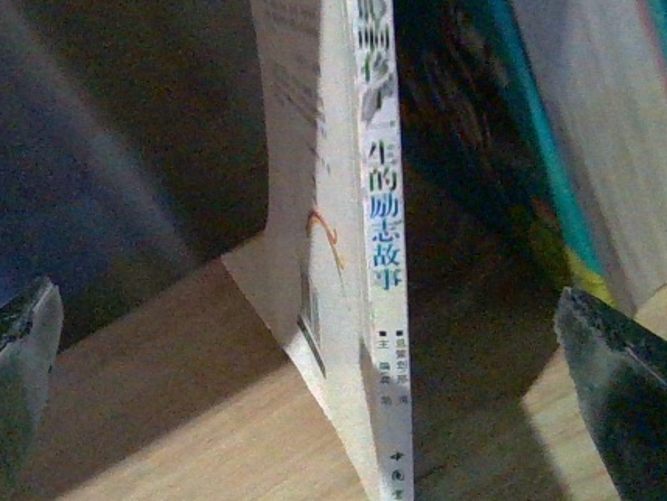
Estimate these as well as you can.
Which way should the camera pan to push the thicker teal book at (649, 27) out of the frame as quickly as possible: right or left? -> left
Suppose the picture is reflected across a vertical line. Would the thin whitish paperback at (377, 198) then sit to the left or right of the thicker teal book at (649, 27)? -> right
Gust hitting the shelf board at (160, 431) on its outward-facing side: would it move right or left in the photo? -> right
